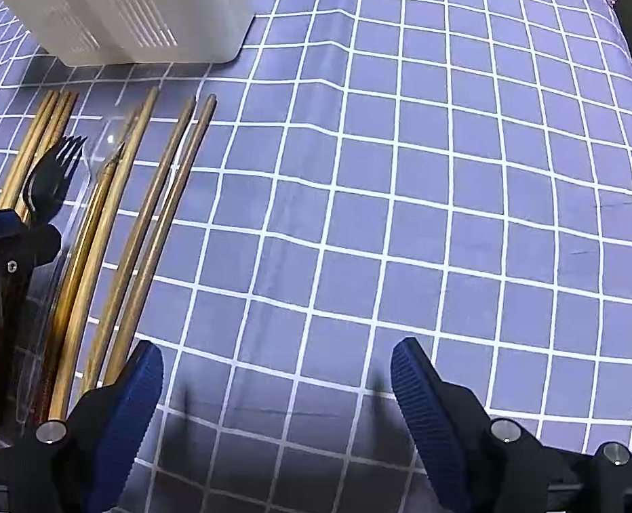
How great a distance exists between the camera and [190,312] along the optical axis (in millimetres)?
173

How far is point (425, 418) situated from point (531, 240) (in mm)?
108

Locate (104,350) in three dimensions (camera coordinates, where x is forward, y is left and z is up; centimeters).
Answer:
(17.1, 9.6, -4.4)

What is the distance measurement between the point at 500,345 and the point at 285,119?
0.143 m

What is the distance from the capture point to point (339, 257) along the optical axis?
0.175m

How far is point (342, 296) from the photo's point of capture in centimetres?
17.0

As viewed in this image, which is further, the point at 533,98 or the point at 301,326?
the point at 533,98

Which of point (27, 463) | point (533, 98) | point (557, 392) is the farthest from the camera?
point (533, 98)

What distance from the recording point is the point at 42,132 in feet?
0.695

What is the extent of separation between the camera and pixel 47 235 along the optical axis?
0.164 meters

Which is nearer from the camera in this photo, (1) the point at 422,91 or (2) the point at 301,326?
(2) the point at 301,326

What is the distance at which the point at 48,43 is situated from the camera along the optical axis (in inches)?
7.85

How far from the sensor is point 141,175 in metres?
0.195

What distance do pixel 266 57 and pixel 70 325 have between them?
0.172 m

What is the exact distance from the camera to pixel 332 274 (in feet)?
0.567

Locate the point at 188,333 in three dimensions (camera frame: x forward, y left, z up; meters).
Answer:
(0.170, 0.054, -0.033)

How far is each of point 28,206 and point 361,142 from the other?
0.181 meters

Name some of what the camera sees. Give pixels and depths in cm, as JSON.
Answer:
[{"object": "fork", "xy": [51, 182], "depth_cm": 19.4}, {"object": "blue-and-white checked cloth", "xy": [445, 177], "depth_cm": 18.1}]
